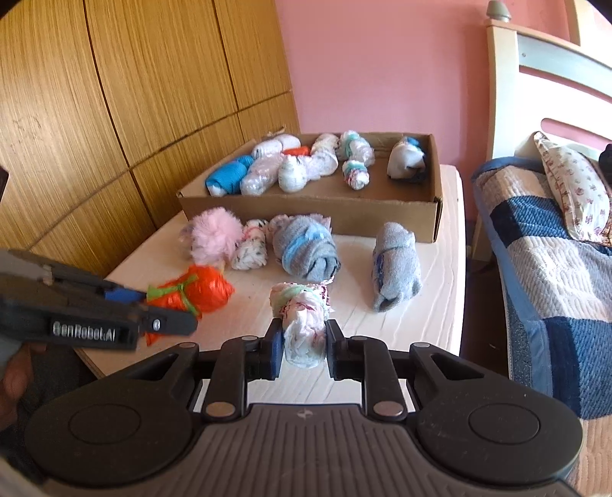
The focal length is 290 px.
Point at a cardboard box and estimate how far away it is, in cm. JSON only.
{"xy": [360, 213], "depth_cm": 26.1}
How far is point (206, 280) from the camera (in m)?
0.188
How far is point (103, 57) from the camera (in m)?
0.280
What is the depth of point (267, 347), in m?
0.099
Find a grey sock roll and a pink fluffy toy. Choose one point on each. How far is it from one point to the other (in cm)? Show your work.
Grey sock roll: at (396, 271), depth ≈ 19.0 cm
Pink fluffy toy: at (215, 230), depth ≈ 26.3 cm
Difference across the image ≈ 15.4 cm
Depth difference = 26.3 − 19.0 = 7.3 cm
Total distance = √(difference across the image² + depth difference²) = √(15.4² + 7.3²) = 17.0 cm
